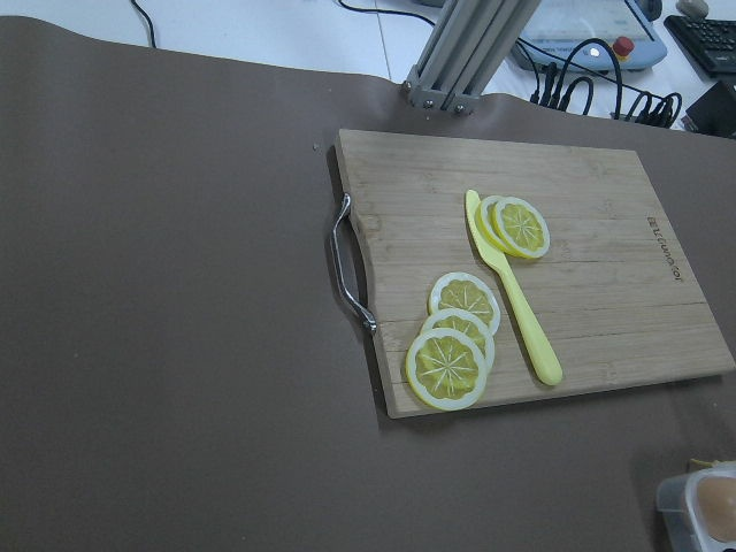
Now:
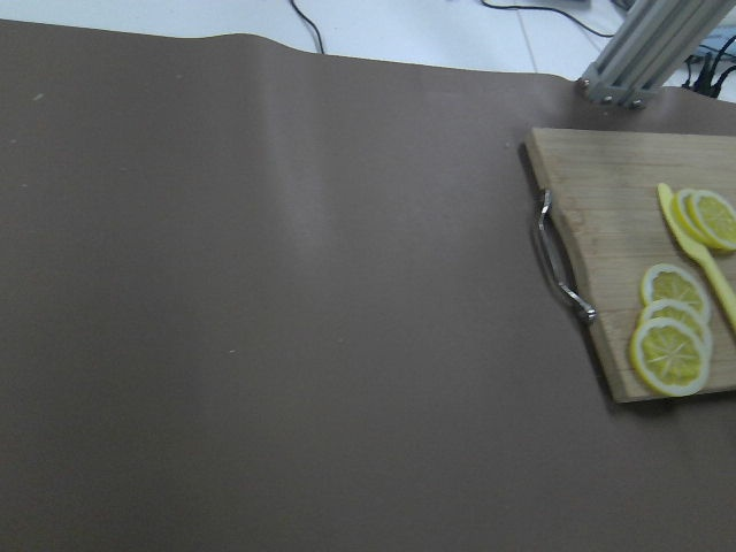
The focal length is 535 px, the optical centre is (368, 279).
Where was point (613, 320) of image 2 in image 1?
[394, 330]
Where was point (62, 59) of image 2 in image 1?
out of view
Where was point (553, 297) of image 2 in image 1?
[341, 306]
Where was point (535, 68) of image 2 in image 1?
[389, 71]
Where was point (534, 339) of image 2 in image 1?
[309, 350]
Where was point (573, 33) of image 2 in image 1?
hidden
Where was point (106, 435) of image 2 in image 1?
out of view
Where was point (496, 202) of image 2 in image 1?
[291, 206]
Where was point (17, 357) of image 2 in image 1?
out of view
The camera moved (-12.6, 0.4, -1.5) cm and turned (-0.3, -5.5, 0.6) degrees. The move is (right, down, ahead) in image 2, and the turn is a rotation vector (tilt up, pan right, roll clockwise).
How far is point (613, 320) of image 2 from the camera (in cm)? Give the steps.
Same point in image 1: (394, 330)
Lens distortion: small
Corrected for the turn = (394, 330) rotated by (0.3, 5.5, -0.6) degrees = (446, 327)
Disparity in x = 446 − 613 = -167 px
Pixels from centre = 446 − 368 = 78 px
Depth = (focal length × move right − pixels from centre × move ahead) ÷ disparity = (535 × (-12.6) − 78 × (-1.5)) ÷ (-167) = (-6741 − (-117)) ÷ (-167) = -6624 ÷ (-167) = 39.7 cm
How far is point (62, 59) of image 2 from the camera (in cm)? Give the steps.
Same point in image 1: out of view, so can't triangulate
Depth by eye ≈ 40.7 cm
